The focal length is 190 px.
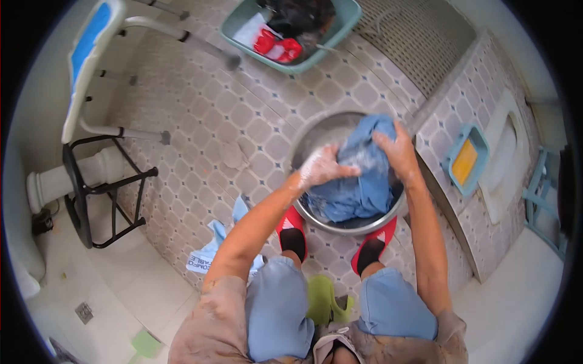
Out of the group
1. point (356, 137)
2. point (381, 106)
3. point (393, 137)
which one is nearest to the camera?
point (393, 137)

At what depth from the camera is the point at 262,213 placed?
348 millimetres

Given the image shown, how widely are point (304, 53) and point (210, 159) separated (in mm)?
441

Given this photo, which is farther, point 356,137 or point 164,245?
point 164,245

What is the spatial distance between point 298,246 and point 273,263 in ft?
0.719

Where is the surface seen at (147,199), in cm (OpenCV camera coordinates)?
(-66.6, 3.0, 69.6)

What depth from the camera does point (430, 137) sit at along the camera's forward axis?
1.149ft

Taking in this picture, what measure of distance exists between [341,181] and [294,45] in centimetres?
34.8

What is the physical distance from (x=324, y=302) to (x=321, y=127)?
544 millimetres

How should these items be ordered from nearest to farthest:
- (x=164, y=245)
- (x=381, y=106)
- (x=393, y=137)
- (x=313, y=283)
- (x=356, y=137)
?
1. (x=393, y=137)
2. (x=356, y=137)
3. (x=381, y=106)
4. (x=313, y=283)
5. (x=164, y=245)

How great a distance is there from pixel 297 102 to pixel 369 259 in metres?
0.517

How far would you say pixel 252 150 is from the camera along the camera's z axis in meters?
0.553

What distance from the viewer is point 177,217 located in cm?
68.4

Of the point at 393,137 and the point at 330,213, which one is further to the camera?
the point at 330,213

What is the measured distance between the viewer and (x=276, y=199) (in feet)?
1.174

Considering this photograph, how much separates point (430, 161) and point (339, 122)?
0.263m

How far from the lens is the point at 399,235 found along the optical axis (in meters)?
0.548

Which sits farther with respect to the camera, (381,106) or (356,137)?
(381,106)

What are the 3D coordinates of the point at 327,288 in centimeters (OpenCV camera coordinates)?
(13.5, 33.1, 57.7)

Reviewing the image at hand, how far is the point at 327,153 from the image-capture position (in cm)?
36.2

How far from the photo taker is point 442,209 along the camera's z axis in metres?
0.479

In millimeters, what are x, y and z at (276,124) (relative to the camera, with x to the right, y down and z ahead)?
(-36, -201, 522)

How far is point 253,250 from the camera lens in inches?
13.57
